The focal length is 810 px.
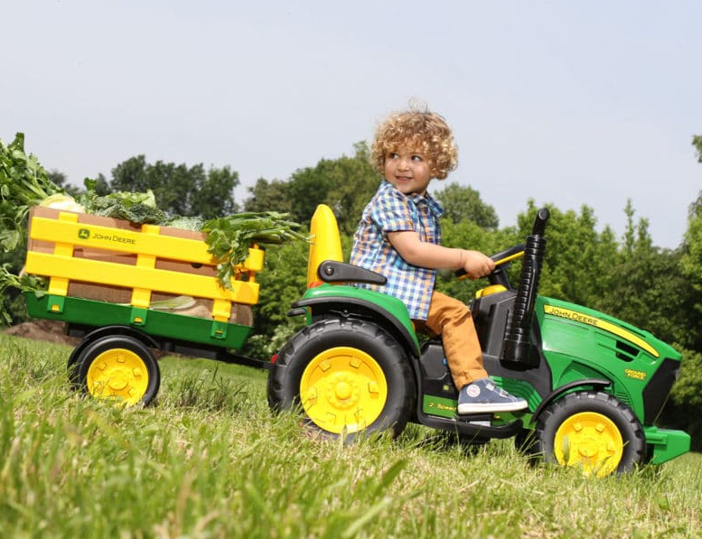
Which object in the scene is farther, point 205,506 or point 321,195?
point 321,195

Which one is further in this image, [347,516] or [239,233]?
[239,233]

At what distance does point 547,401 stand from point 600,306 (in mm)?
31163

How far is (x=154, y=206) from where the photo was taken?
542 centimetres

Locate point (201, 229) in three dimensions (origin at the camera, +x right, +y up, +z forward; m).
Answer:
(-0.98, 0.26, 5.30)

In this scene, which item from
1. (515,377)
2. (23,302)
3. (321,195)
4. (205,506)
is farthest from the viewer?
(321,195)

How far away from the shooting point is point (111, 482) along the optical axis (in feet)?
6.69

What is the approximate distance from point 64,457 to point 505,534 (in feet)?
4.58

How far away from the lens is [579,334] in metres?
5.15

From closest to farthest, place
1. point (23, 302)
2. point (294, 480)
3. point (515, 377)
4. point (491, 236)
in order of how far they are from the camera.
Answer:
point (294, 480), point (515, 377), point (23, 302), point (491, 236)

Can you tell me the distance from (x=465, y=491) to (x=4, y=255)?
5063cm

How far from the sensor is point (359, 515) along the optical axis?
7.75 ft

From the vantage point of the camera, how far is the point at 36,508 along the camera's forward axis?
1957 mm

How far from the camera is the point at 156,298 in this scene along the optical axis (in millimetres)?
5224

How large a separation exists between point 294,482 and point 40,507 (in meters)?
0.82

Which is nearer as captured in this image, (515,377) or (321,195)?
(515,377)

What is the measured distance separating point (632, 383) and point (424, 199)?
69.6 inches

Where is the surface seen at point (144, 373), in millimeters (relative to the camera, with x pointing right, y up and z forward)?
(-1322, -664, 5176)

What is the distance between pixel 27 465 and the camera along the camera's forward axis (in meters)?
2.18

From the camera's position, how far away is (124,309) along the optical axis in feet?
17.0

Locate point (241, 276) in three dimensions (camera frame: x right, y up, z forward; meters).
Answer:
(-0.72, -0.05, 5.35)

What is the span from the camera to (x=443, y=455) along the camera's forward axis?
4491mm

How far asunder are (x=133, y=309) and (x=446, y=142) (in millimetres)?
2275
